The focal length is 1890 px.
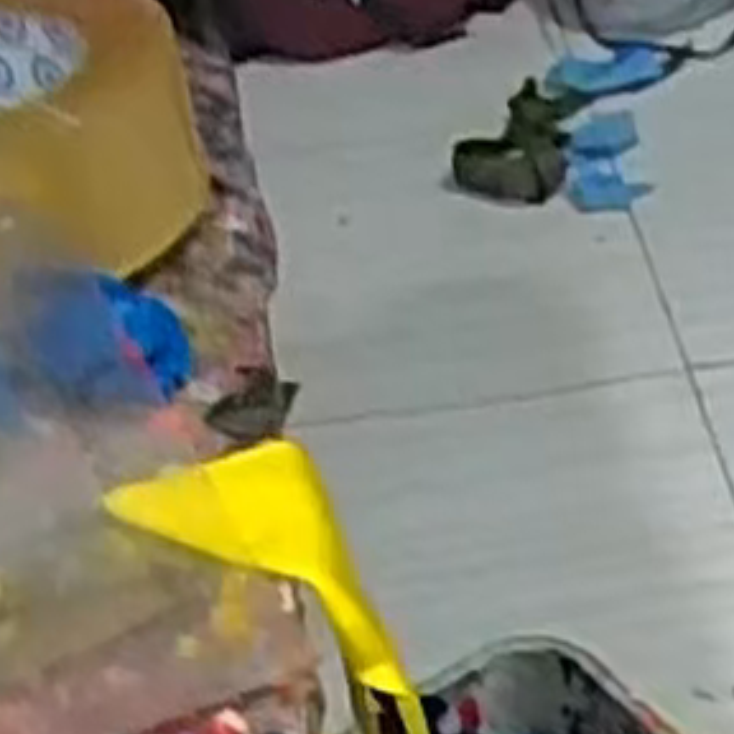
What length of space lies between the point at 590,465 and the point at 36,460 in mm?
1004

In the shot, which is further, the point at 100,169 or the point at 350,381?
the point at 350,381

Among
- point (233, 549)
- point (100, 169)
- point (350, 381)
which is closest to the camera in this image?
point (233, 549)

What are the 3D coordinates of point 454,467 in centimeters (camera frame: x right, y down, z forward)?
(6.7, 7.7, 143.7)

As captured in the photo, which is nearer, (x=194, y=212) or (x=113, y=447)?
(x=113, y=447)

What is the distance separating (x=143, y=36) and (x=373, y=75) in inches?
52.45

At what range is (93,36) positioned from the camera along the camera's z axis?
566 mm

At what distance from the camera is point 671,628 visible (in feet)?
4.29

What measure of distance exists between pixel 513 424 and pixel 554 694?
1.671 feet

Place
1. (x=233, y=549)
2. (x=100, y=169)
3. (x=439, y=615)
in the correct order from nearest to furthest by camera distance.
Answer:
(x=233, y=549) < (x=100, y=169) < (x=439, y=615)

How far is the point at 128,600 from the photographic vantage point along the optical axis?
44.2 cm

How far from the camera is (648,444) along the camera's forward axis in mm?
1467

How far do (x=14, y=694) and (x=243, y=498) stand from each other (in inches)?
2.88

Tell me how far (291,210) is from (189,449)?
1263 millimetres

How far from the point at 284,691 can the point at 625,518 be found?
3.316 ft

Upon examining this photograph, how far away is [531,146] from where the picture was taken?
178.7cm

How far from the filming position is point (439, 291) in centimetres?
173.6

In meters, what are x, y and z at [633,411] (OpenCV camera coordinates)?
(0.212, 0.035, 1.490)

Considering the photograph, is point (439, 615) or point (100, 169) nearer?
point (100, 169)

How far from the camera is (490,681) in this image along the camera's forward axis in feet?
3.21

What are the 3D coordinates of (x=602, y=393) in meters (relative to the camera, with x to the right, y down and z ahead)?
(0.188, 0.021, 1.496)

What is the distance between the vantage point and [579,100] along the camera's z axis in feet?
6.02

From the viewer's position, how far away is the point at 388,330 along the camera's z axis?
5.591ft
